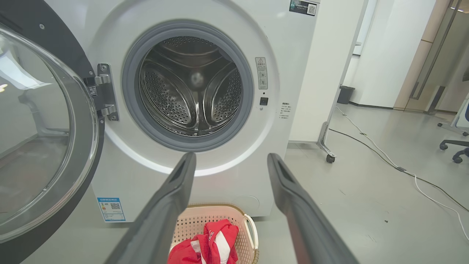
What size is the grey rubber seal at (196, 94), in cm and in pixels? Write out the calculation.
Real size: about 34.2 cm
Edges: (139, 37), (236, 134)
Size in pixels = sqrt((236 - 139)^2 + (134 - 37)^2) = 137 px
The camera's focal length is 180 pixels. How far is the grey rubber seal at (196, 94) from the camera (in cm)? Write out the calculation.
Depth = focal length * real size / size in pixels = 180 * 34.2 / 137 = 44.9 cm
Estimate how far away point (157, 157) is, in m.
0.538
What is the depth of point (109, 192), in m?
0.549
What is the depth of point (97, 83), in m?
0.401
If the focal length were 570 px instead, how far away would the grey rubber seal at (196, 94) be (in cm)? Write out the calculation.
Depth = focal length * real size / size in pixels = 570 * 34.2 / 137 = 142.3 cm
